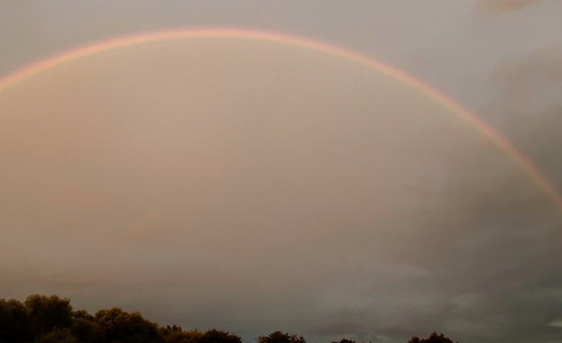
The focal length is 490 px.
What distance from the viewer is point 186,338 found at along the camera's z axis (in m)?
54.6

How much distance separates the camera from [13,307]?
4562 centimetres

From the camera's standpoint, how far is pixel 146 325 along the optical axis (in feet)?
162

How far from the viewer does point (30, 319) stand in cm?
4615
